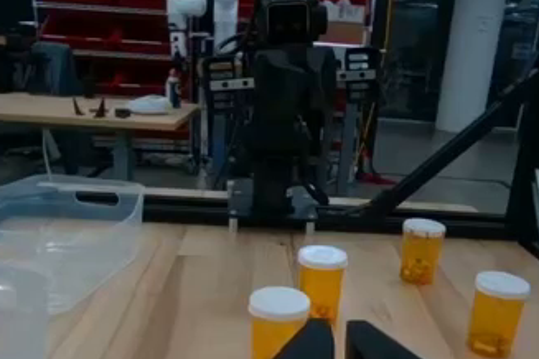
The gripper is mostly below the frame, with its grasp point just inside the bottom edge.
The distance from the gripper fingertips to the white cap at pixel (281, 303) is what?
0.282 meters
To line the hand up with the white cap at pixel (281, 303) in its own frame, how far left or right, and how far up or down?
left by 0.023 meters and down by 0.110 meters
